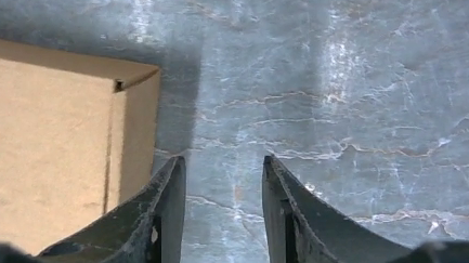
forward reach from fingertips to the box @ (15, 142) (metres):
0.026
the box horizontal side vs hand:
left
